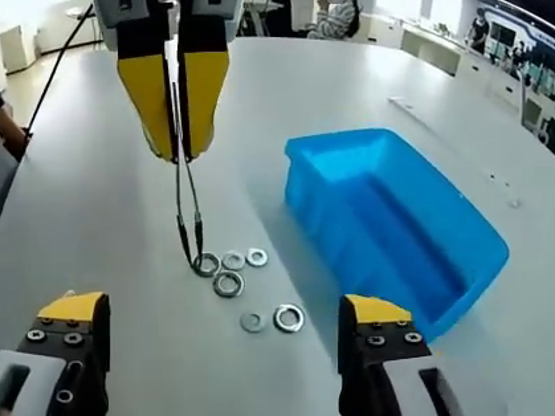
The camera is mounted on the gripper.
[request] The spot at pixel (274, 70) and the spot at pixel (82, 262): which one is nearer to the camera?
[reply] the spot at pixel (82, 262)
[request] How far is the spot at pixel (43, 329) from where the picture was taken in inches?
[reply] approximately 3.4 inches
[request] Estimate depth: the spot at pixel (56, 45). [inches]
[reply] approximately 106.1 inches
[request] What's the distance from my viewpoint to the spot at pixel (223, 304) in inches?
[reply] approximately 6.5 inches
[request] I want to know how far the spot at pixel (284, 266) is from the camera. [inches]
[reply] approximately 7.5 inches
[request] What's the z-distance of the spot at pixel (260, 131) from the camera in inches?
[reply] approximately 12.2 inches
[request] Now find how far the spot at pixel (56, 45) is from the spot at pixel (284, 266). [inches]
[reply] approximately 188.9 inches
